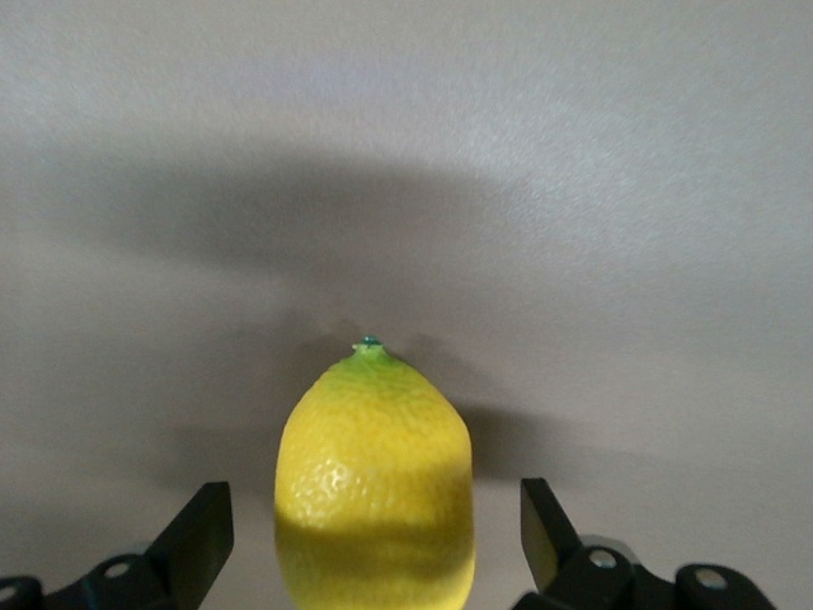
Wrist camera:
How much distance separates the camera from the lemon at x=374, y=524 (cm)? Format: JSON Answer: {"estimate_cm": 11.7}
